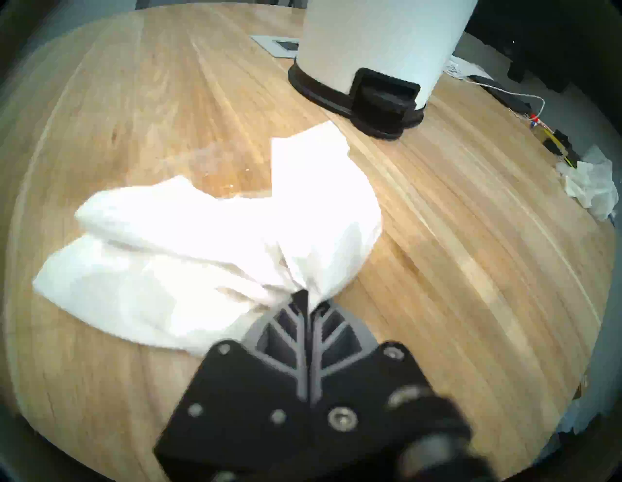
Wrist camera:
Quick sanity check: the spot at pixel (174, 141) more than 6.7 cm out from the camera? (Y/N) Y.
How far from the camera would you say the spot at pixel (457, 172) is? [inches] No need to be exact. 9 in.
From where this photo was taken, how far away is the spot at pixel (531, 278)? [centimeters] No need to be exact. 17 cm.
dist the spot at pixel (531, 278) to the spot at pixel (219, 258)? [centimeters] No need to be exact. 24 cm.
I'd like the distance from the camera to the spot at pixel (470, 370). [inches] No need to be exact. 4 in.
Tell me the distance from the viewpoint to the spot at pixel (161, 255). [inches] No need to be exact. 4 in.
